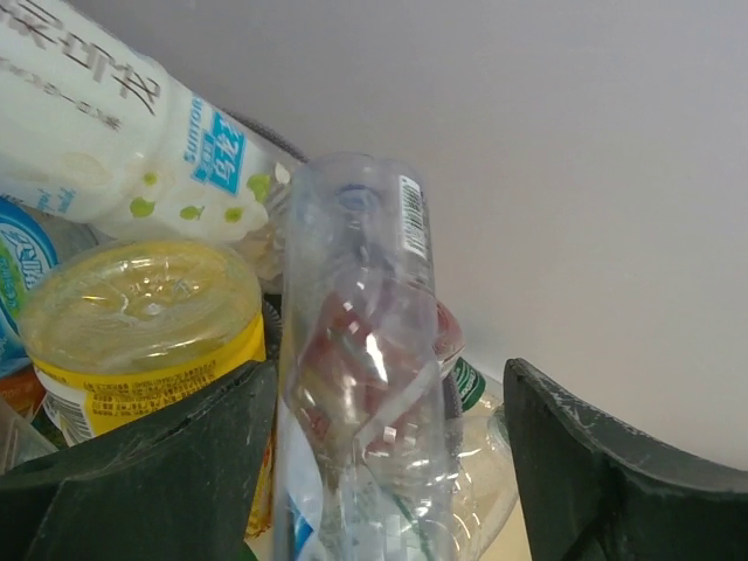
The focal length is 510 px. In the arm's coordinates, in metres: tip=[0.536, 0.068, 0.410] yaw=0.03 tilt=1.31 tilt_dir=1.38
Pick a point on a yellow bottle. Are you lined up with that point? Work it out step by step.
Yellow bottle: pixel (146, 316)
Where the gripper would land if lowered straight down: (375, 371)
Error right in the image ~ -0.061 m
Error up in the image ~ 0.014 m
Image right, in the arm's axes = (cos(yaw), sin(yaw)) = (cos(0.03), sin(0.03)) = (1.000, 0.030)
Image up, in the arm's axes = (-sin(yaw), cos(yaw)) = (-0.030, 1.000)
Move = error right * image right + error up * image up = -0.061 * (1.000, 0.030) + 0.014 * (-0.030, 1.000) = (-0.061, 0.012) m
Goal = tip + move = (0.536, 0.068) + (-0.061, 0.012) = (0.475, 0.080) m
Length of the move = sqrt((-0.061)**2 + 0.012**2) = 0.062 m
Lined up (within 0.02 m)? 0.062 >= 0.02, so no
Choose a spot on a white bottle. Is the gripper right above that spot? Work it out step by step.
White bottle: pixel (63, 105)
Where the gripper would land if lowered straight down: (375, 371)
Error right in the image ~ -0.095 m
Error up in the image ~ 0.070 m
Image right, in the arm's axes = (cos(yaw), sin(yaw)) = (cos(0.03), sin(0.03)) = (1.000, 0.030)
Image up, in the arm's axes = (-sin(yaw), cos(yaw)) = (-0.030, 1.000)
Move = error right * image right + error up * image up = -0.095 * (1.000, 0.030) + 0.070 * (-0.030, 1.000) = (-0.097, 0.067) m
Goal = tip + move = (0.536, 0.068) + (-0.097, 0.067) = (0.439, 0.135) m
Length of the move = sqrt((-0.097)**2 + 0.067**2) = 0.118 m
Lined up (within 0.02 m)? 0.118 >= 0.02, so no
